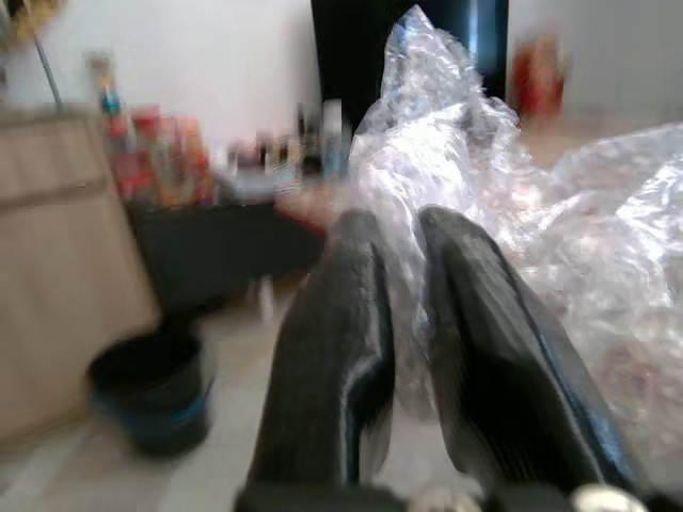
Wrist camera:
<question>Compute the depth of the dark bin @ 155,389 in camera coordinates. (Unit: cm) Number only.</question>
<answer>91</answer>
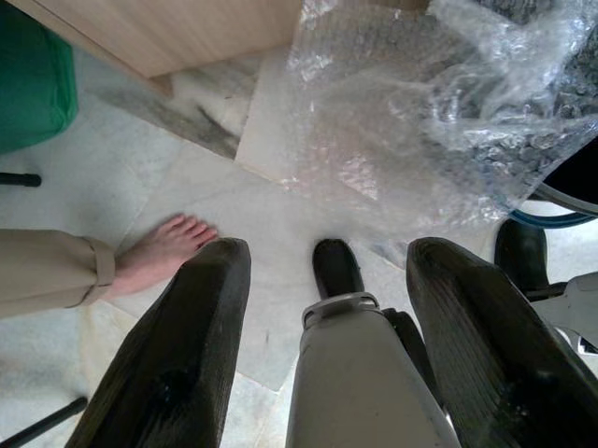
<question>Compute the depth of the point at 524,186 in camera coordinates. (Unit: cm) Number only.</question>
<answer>27</answer>
